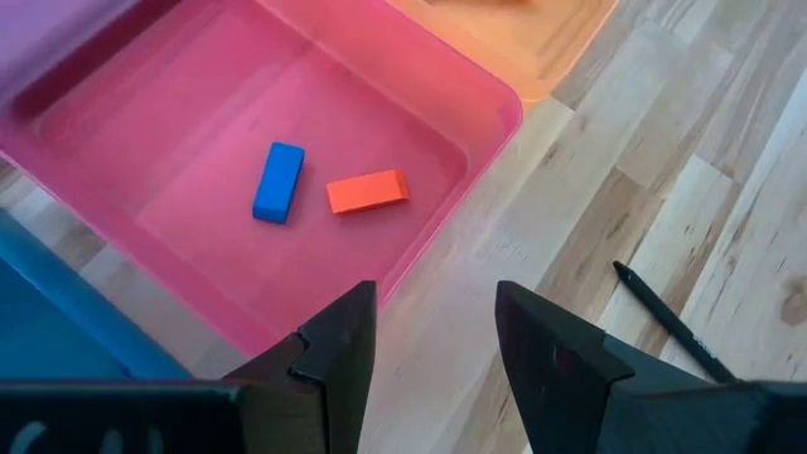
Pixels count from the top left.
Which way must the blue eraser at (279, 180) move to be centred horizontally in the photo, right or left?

right

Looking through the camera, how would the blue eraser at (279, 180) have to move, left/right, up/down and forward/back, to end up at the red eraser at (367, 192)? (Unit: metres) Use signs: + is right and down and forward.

[+0.054, +0.007, +0.004]

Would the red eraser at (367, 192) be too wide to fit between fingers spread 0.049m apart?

no

